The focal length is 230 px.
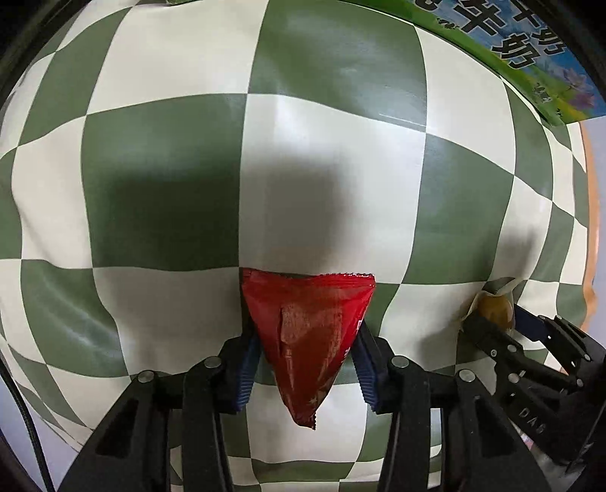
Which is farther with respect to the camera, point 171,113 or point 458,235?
point 458,235

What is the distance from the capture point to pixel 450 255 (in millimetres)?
103

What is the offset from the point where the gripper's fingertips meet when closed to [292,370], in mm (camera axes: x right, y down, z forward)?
(-4, 11, -49)

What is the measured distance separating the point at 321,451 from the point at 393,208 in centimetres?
16.0

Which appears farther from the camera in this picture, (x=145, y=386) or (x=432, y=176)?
(x=432, y=176)

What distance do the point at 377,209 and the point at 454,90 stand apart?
89mm

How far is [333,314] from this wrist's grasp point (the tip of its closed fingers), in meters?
0.048

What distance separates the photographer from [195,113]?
71 mm

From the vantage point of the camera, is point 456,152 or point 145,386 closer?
point 145,386

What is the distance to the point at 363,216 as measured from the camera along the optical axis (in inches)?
3.61

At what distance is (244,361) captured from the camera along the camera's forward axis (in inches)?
3.26

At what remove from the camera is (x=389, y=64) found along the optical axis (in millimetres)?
76

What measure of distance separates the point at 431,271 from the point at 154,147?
0.138m

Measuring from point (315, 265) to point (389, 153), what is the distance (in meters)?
0.057

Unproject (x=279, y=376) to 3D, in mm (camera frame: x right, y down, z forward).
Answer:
(-10, 50, 85)

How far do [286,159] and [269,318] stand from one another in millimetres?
62

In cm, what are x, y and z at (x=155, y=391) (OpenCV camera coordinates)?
(-5.7, 5.3, 6.3)

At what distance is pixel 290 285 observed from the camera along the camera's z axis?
0.300 ft

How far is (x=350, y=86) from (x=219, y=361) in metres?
0.124

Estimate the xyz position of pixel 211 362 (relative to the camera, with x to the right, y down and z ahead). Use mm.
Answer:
(-35, 42, 78)

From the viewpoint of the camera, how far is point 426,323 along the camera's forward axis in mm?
114

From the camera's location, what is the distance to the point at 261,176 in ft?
0.272

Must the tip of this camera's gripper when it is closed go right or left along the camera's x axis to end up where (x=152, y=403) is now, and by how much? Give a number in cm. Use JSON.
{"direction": "left", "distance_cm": 5.5}

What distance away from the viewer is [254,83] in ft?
0.236

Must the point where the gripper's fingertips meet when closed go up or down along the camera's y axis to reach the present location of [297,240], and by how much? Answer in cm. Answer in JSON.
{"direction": "up", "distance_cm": 4.0}
